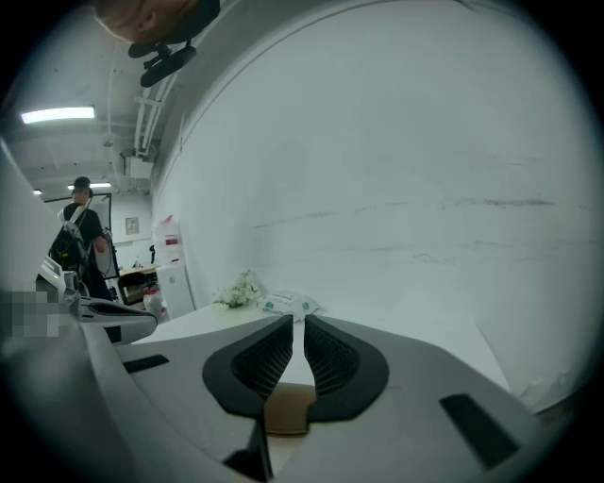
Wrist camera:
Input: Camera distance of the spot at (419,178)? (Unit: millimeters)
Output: 260 millimeters
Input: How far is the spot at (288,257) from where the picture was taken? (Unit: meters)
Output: 0.486 meters
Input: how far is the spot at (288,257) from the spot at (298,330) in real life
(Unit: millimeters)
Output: 236 millimeters
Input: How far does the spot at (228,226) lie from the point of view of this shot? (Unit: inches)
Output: 26.0 inches
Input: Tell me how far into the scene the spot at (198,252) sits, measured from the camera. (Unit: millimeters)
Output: 939 millimeters
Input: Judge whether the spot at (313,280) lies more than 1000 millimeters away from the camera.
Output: no
